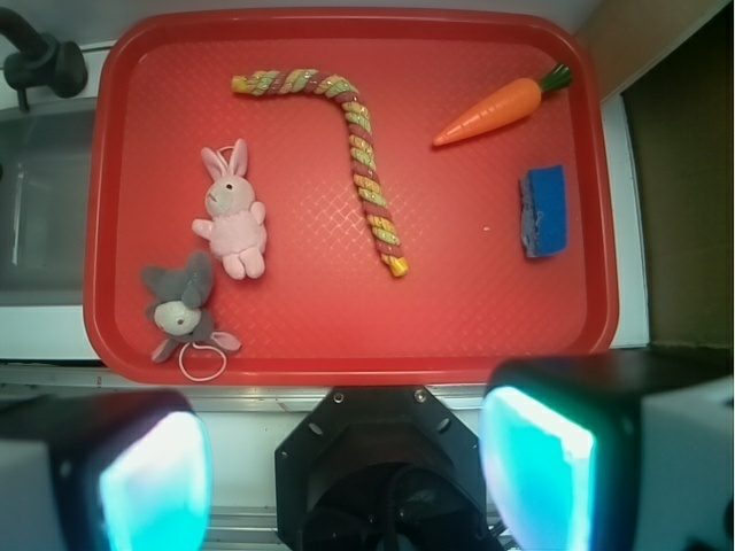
- the spot at (502, 26) camera range (millimeters): 305
- the spot at (374, 94) distance from lens (millimeters): 314
- measured depth of the spot at (35, 123) (millimeters): 318
- the spot at (624, 255) depth (from camera) (millimeters): 310
- estimated depth of the spot at (100, 192) (millimeters): 290
- depth at the spot at (493, 278) (millimeters): 303
- the spot at (257, 38) distance from lens (millimeters): 316
